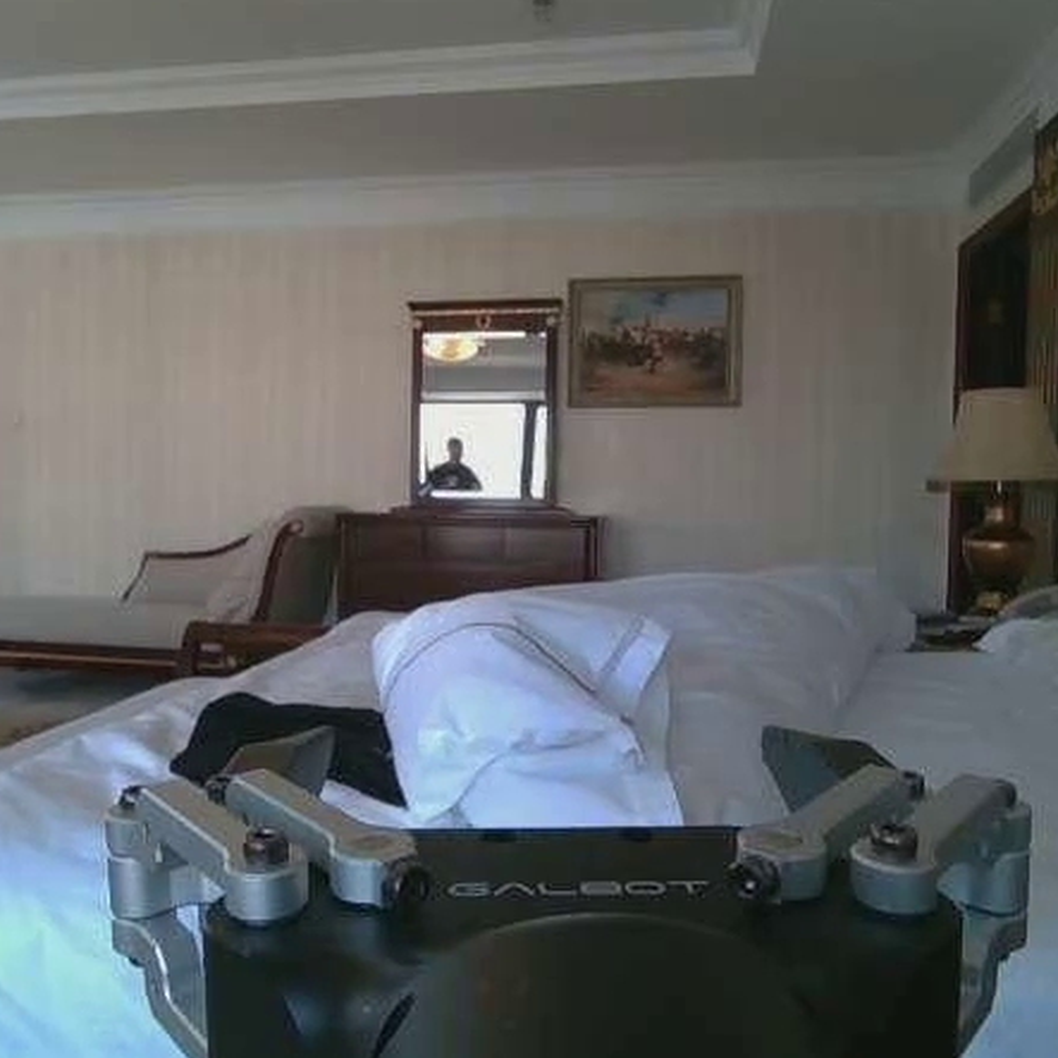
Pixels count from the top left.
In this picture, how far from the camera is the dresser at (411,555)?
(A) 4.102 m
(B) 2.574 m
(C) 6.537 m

(A) 4.102 m

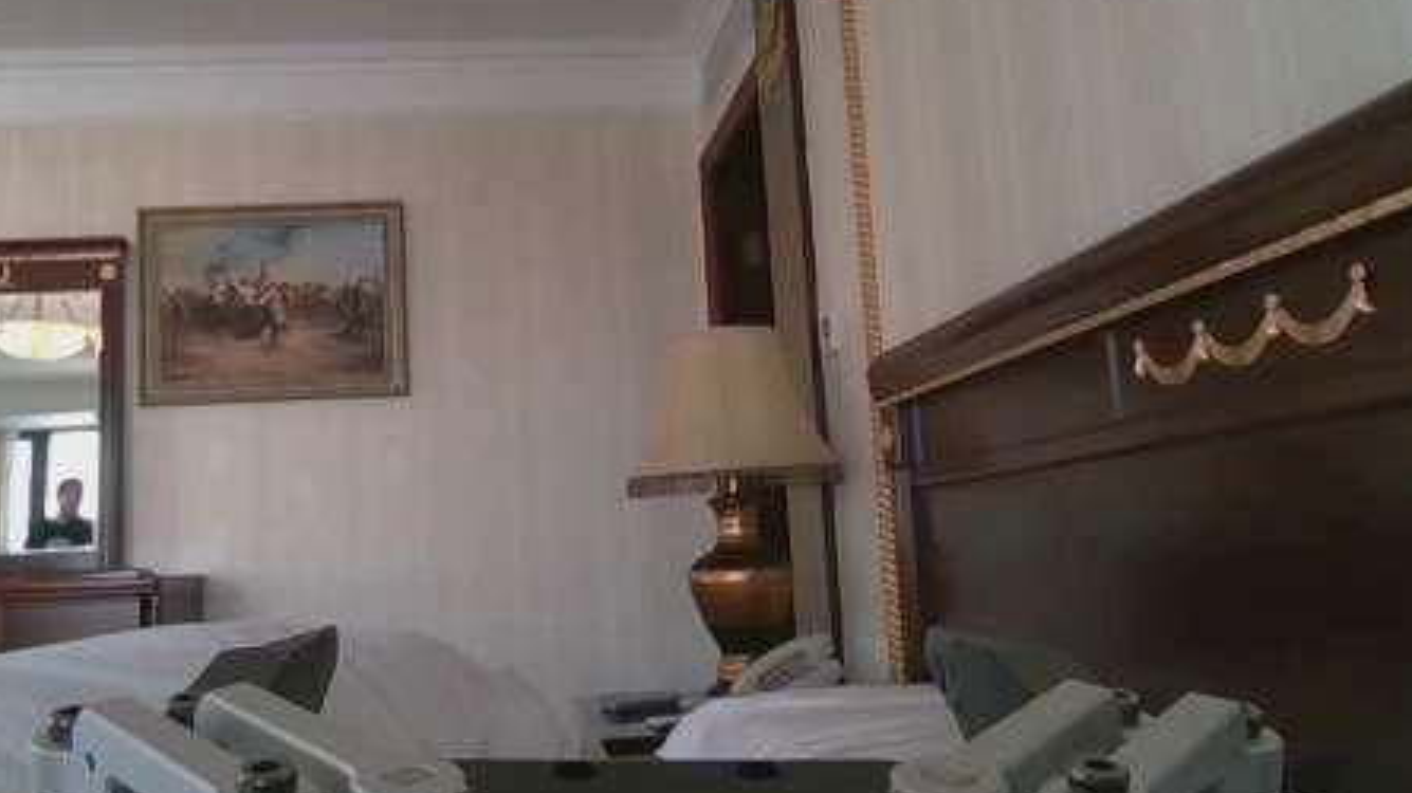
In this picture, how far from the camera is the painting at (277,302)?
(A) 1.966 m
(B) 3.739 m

(B) 3.739 m

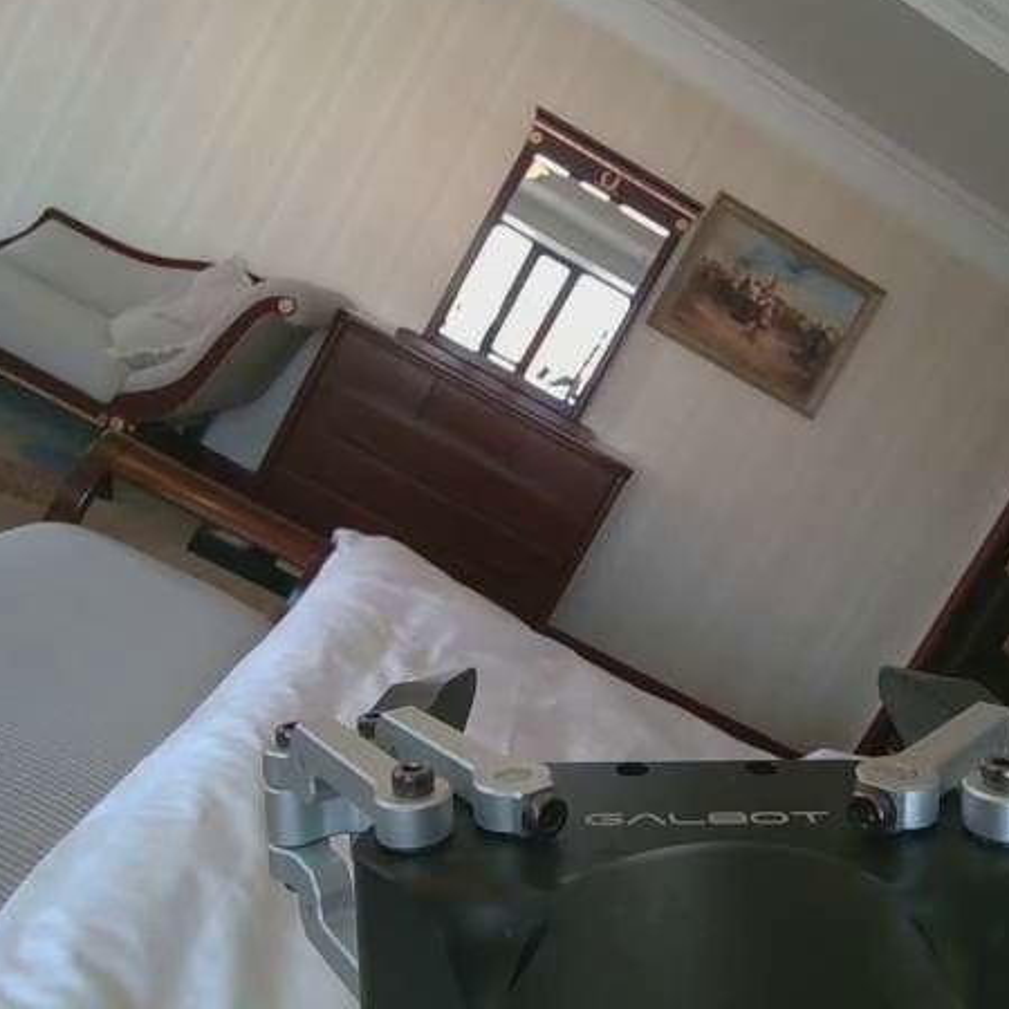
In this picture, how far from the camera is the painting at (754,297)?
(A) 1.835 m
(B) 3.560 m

(B) 3.560 m

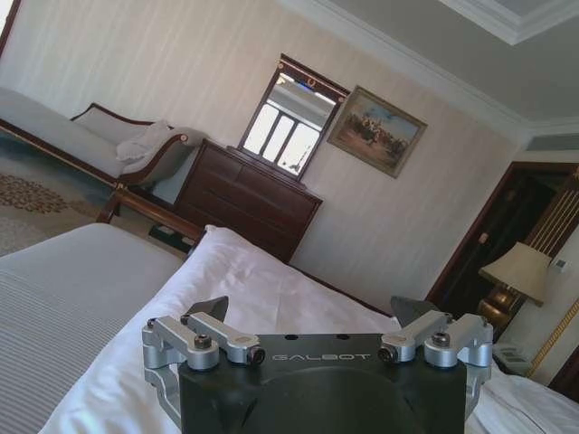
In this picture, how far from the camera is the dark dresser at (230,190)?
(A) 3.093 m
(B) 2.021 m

(A) 3.093 m

